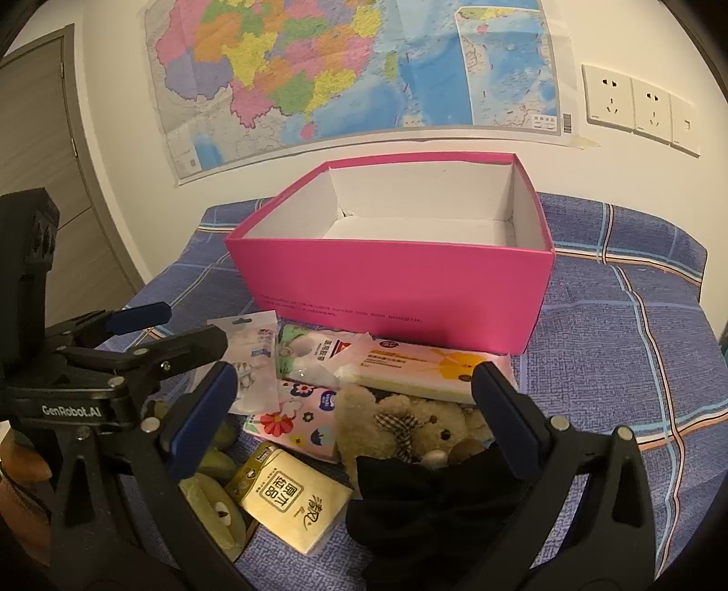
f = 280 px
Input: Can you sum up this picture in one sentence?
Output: A robotic gripper is held over a blue patterned cloth with an open pink box, a teddy bear and several packaged items, in front of a wall with a map on it.
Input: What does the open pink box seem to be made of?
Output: Cardboard
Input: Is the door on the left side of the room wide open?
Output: No, the door appears to be closed.
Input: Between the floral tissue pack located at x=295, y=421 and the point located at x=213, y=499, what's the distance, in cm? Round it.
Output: 8
